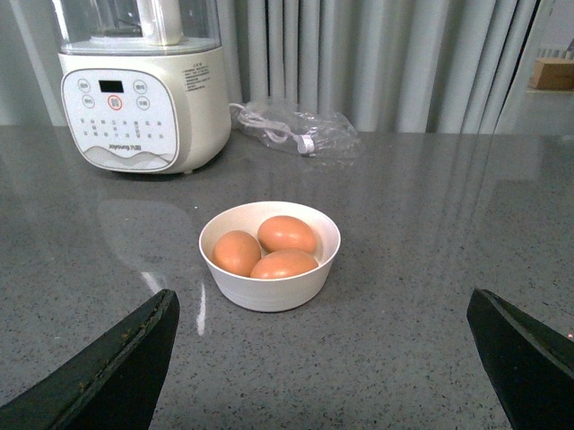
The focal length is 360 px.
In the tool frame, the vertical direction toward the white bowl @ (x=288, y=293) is down.
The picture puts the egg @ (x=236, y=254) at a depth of 0.292 metres.
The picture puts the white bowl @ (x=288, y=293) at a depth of 0.270 metres.
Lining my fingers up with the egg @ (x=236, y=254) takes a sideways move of 0.051 metres left.
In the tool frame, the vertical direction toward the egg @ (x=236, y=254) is down.
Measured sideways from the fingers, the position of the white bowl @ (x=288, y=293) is 0.008 metres left.
